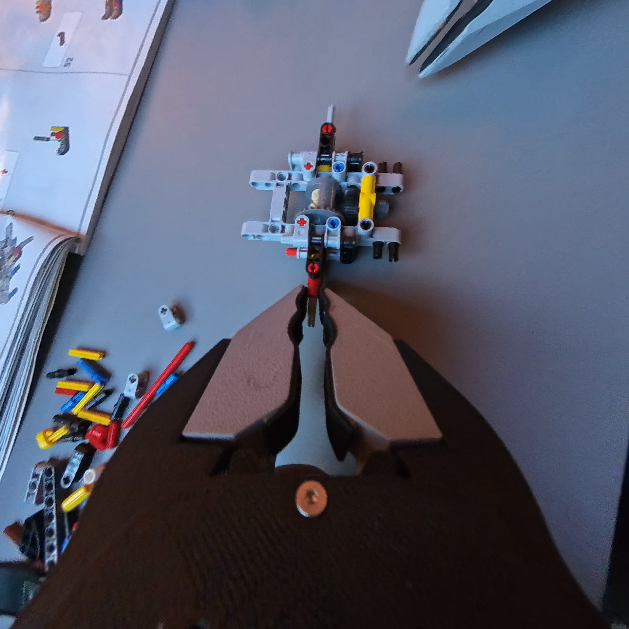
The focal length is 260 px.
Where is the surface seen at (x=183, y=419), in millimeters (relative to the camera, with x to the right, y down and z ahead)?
(-34, 27, 68)

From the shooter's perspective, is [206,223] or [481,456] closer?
[481,456]

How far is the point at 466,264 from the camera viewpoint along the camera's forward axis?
0.474 feet

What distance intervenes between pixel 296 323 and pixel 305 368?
0.050 metres

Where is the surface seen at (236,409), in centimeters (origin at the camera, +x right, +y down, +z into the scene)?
(-2.1, 2.5, 7.0)

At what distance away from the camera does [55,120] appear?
0.664 ft

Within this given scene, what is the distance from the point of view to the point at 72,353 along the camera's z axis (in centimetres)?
17.0

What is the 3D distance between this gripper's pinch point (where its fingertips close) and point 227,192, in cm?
9.1

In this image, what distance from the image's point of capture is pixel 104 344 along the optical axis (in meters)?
0.173

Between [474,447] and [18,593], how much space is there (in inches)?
10.12

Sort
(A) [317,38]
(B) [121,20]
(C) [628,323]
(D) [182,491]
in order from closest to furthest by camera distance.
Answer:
(D) [182,491]
(C) [628,323]
(A) [317,38]
(B) [121,20]

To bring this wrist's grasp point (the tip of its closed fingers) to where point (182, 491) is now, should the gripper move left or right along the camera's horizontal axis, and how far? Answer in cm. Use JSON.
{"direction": "left", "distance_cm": 2.5}

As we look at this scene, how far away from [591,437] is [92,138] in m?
0.353

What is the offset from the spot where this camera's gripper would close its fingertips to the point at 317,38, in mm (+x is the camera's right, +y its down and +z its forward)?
(3, -176, 30)

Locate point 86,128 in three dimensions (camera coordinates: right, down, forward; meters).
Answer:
(-0.169, -0.138, 0.196)

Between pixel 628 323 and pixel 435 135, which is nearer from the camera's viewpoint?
pixel 628 323

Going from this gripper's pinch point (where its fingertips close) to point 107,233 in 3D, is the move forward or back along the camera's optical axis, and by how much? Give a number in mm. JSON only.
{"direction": "forward", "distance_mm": 34}

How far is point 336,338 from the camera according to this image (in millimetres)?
96

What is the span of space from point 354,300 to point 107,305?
164 millimetres

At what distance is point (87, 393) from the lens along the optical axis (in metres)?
0.163

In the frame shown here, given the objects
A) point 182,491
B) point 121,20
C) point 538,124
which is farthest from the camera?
point 121,20

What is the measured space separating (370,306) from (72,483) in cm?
20.2

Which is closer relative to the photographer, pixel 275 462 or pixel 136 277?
pixel 275 462

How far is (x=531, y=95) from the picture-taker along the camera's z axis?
153 millimetres

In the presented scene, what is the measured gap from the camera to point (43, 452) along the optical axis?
6.59 inches

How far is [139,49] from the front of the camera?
200 millimetres

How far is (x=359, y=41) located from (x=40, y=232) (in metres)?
0.247
